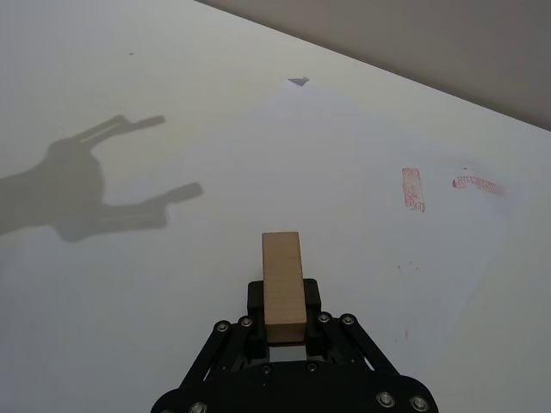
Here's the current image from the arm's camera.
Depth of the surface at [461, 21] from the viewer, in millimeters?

About 276 millimeters from the camera.

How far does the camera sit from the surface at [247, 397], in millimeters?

102 millimeters, roughly.

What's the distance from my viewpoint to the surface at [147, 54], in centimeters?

It's 29.5 centimeters away.

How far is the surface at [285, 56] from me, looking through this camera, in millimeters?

Estimated at 288 millimeters.

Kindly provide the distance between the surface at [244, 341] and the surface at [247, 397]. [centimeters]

Around 3.8 centimeters, point to point.

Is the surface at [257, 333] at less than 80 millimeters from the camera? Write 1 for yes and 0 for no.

0

